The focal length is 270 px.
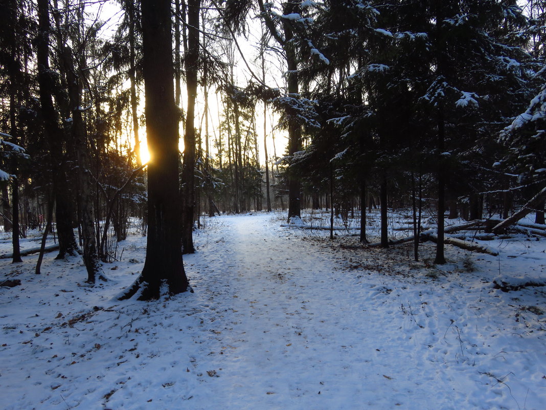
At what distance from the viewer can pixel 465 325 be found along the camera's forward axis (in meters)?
4.39

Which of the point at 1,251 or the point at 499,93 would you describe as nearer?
the point at 499,93

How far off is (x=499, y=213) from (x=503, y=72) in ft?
23.7

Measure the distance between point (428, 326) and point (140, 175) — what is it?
11749mm

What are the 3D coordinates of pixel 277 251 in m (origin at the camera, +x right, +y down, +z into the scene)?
(0.17, 1.75, 10.12)

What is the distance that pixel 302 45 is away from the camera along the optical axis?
21.3 ft

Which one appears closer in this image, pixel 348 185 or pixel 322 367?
pixel 322 367

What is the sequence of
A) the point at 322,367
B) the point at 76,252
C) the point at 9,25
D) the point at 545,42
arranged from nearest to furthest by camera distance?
the point at 322,367
the point at 545,42
the point at 9,25
the point at 76,252

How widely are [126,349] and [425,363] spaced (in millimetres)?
4127

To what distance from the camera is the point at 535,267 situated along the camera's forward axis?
269 inches

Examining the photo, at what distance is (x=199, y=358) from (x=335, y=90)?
32.3 feet

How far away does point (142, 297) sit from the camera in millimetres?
5379

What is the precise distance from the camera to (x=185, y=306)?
5.14 meters

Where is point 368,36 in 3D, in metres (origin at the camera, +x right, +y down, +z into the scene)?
(2.10, -3.68, 5.82)

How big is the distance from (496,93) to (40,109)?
516 inches

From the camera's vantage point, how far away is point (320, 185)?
13109 mm

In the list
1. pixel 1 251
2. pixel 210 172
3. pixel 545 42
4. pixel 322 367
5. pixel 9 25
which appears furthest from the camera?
pixel 210 172

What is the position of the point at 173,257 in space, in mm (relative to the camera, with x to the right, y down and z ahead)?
(-2096, 1104, 5578)

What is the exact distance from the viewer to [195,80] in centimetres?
785

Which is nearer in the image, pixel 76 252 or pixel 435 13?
pixel 435 13

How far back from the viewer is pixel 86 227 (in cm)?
691

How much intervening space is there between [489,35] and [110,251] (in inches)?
562

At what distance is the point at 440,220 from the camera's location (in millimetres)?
7371
